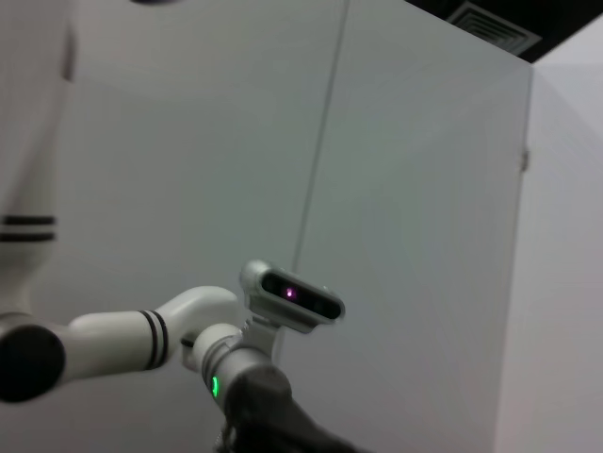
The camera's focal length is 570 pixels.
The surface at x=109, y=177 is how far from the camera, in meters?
0.767
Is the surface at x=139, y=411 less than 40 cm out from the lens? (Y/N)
N
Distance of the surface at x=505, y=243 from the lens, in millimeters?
1035
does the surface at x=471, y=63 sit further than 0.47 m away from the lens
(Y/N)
Y
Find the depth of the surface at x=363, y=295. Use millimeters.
897
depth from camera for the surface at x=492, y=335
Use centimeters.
99.2
